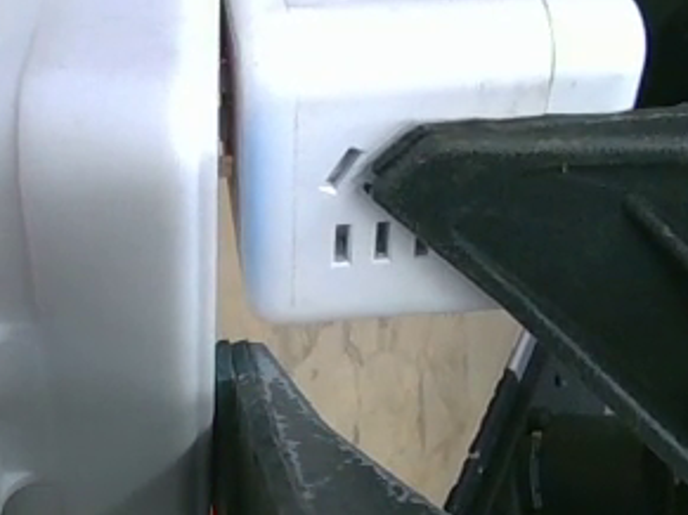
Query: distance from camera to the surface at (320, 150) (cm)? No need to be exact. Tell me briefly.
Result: Close to 15cm.
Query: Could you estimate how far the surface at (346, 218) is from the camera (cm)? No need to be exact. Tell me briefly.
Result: 15cm, roughly.
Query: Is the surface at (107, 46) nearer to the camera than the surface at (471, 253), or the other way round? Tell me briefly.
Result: The surface at (107, 46), by the look of it.
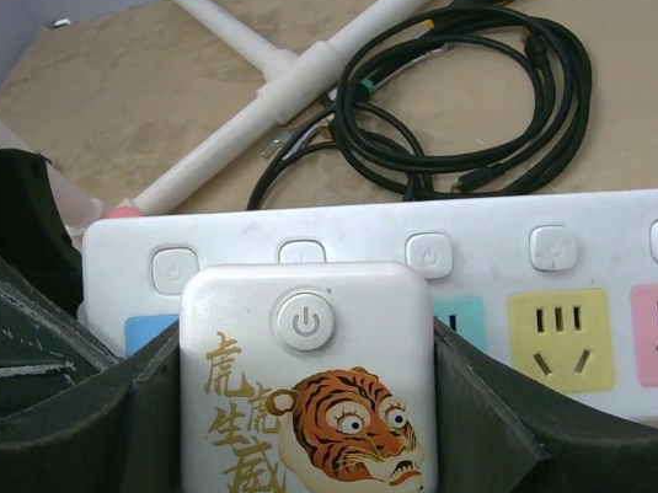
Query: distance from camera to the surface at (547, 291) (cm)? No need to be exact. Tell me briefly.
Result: Close to 17cm.
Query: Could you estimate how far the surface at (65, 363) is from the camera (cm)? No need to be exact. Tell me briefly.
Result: 15cm, roughly.
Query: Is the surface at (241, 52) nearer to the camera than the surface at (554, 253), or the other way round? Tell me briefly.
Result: The surface at (554, 253), by the look of it.
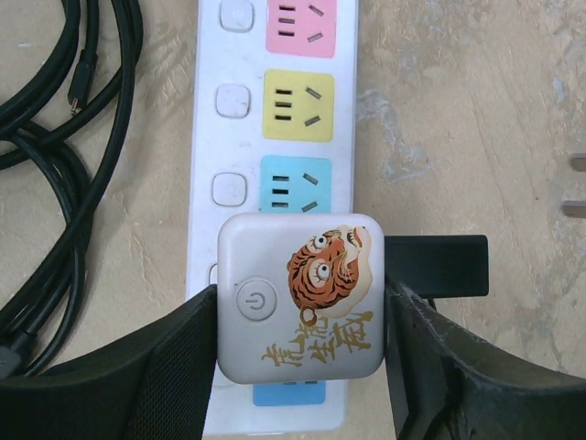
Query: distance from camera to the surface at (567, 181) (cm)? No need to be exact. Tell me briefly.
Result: Close to 23cm.
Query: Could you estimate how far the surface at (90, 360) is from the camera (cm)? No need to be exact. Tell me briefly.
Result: 9cm, roughly.
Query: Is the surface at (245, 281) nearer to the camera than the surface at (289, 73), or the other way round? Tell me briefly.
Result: The surface at (245, 281), by the look of it.
